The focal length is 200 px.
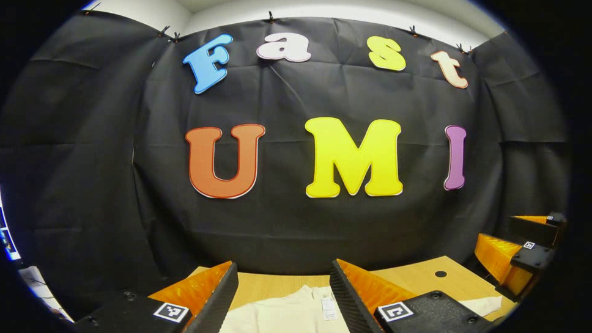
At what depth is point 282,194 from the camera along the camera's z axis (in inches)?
24.89

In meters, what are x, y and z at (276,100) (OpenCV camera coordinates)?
(-0.069, -0.269, 0.661)

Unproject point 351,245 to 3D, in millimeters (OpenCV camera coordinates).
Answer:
(202, 315, 620)

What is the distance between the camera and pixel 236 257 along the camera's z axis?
24.63 inches

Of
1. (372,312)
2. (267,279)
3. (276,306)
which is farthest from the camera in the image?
(267,279)

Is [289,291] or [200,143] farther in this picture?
[200,143]

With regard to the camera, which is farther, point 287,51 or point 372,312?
point 287,51

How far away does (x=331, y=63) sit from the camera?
26.04 inches

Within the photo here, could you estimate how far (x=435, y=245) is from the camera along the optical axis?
0.62 metres

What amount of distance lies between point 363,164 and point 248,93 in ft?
1.64

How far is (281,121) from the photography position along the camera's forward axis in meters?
0.65

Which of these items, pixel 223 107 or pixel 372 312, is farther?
pixel 223 107

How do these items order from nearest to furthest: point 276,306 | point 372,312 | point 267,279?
point 372,312
point 276,306
point 267,279

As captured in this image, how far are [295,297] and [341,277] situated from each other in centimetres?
50.7

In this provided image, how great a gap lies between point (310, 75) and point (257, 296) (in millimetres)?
878

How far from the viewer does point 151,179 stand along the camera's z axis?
24.47 inches

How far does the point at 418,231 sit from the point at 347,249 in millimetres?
300

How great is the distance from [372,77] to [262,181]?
61.5 centimetres

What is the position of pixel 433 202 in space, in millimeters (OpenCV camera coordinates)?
(540, 145, 613)

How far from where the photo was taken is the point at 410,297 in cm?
6.9

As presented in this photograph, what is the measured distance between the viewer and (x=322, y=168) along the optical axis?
621 mm

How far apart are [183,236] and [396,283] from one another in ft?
2.76

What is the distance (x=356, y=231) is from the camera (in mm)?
616
